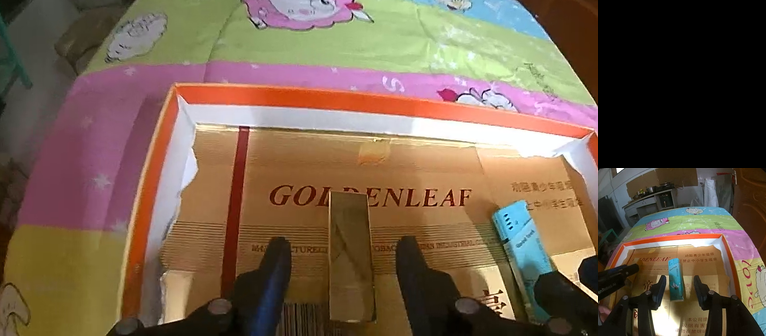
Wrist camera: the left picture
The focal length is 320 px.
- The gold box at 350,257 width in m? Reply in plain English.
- Approximately 0.017 meters.
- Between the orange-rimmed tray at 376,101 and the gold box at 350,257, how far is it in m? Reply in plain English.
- ~0.085 meters
